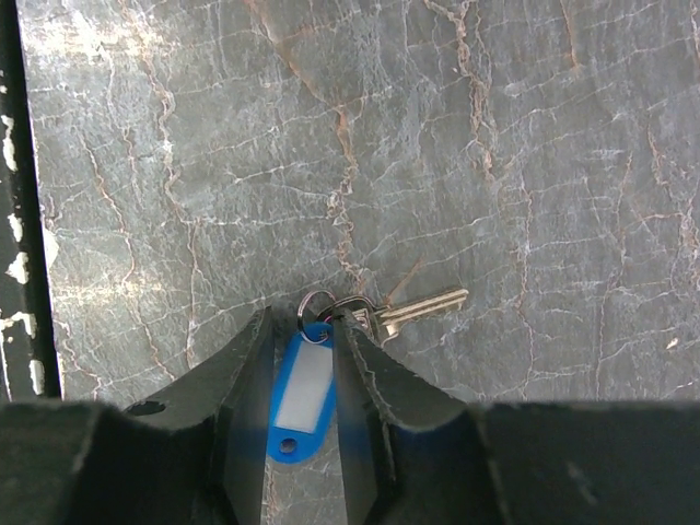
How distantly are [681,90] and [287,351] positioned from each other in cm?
16.7

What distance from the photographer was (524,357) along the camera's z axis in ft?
0.59

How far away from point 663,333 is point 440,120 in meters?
0.12

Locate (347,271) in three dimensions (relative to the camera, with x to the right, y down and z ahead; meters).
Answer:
(-0.001, 0.003, 0.157)

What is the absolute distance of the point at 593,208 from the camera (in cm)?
17.7

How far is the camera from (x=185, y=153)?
0.453ft

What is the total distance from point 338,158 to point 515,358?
98mm

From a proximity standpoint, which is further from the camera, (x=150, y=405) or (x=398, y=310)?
(x=398, y=310)

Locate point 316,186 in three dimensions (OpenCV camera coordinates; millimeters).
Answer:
(-11, -24, 150)

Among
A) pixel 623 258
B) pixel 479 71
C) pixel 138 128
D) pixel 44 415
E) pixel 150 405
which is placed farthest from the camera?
pixel 623 258

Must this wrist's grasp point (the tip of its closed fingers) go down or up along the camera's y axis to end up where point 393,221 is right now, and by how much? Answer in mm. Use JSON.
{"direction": "up", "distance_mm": 31}

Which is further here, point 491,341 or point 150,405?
point 491,341

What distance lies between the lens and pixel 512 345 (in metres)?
0.18

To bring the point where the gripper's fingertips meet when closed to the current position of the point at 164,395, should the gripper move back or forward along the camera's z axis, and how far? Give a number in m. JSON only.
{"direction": "back", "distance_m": 0.070}

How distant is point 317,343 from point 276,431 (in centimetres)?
3.2

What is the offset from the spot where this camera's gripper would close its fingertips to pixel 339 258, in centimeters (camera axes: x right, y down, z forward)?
(1.2, -1.8, 0.7)

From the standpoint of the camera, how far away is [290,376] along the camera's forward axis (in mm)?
150

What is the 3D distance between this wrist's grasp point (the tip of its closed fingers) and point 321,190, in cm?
4.1

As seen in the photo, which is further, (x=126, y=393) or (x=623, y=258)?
(x=623, y=258)

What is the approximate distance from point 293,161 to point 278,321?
0.05 m

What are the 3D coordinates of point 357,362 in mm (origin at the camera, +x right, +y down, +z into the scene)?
(1, 21, 98)

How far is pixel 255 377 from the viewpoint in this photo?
0.293 ft

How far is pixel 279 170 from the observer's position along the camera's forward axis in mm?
146

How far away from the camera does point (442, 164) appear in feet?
0.52

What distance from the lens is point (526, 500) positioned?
3.0 centimetres

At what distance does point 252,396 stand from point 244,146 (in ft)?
0.28

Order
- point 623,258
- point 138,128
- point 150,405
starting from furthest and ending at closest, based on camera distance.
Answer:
point 623,258 > point 138,128 > point 150,405
